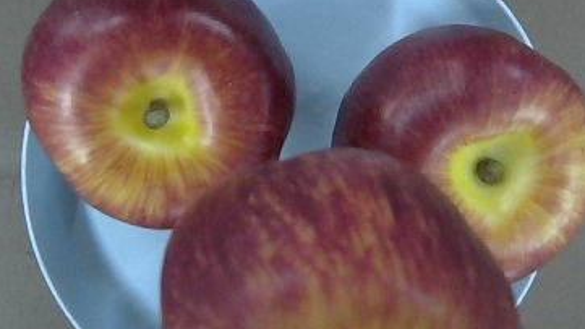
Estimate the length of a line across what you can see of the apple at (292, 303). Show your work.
Physical size: about 5.8 cm
Edge pixels: (162, 303), (512, 303)
Size in the image = 512 - 162 = 350 px
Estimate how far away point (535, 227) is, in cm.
20.6
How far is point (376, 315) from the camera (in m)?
0.110
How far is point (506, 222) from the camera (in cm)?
20.6
